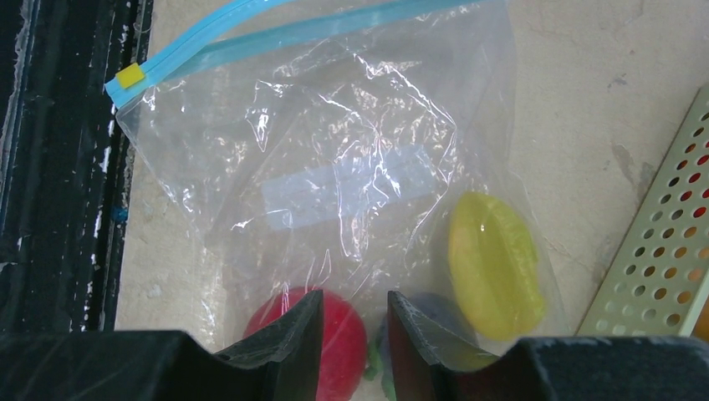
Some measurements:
The red fruit located at (343, 357) lies roughly 7 centimetres from the fingertips.
The gripper's remaining advance to be level with the pale green basket located at (650, 298) is 4 centimetres.
The TCP must translate sideways to align with the pale green basket located at (650, 298), by 18 centimetres right.
With respect to the gripper tips, the lateral displacement of the teal zip strip located at (191, 56) is 9 centimetres left.
The side of the gripper that the bag located at (318, 127) is on is the left.
The teal zip strip located at (191, 56) lies ahead of the gripper tips, along the gripper axis, by 12 centimetres.
Measured along the approach axis, the fingertips are short of the bag located at (318, 127) by 15 centimetres.
